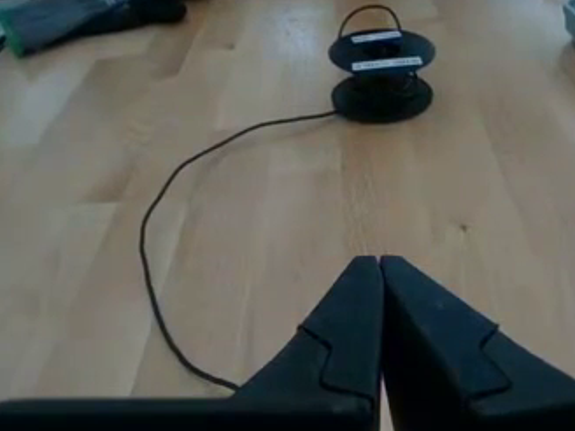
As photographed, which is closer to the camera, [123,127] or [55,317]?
[55,317]

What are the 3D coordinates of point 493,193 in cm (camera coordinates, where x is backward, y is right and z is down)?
(-28.7, 10.6, -1.1)

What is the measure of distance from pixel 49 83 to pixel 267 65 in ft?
0.606

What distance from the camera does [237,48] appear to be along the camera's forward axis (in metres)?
0.474

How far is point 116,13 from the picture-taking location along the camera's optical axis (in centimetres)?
54.6

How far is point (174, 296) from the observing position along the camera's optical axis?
0.890 ft

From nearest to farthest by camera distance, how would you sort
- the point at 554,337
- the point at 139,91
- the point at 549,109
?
the point at 554,337
the point at 549,109
the point at 139,91

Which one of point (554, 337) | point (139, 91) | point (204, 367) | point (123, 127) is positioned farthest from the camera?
point (139, 91)

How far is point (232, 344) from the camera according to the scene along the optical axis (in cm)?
24.5

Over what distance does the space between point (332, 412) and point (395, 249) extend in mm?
240

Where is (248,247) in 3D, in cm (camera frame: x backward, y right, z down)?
(-28.9, -1.9, 1.6)

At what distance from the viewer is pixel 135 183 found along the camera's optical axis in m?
0.348

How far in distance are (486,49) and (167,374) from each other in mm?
316

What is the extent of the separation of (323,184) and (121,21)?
1.114 ft

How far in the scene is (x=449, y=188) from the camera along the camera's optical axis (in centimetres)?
29.6

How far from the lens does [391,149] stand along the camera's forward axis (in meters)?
0.331

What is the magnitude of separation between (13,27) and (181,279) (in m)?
0.386

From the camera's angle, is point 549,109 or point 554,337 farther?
point 549,109

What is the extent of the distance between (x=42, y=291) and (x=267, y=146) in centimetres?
14.9

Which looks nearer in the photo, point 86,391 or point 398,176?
point 86,391

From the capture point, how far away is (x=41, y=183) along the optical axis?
365 mm

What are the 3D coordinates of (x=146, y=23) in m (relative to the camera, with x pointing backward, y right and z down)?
(-0.553, -0.137, -0.187)

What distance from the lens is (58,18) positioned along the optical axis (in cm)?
54.5
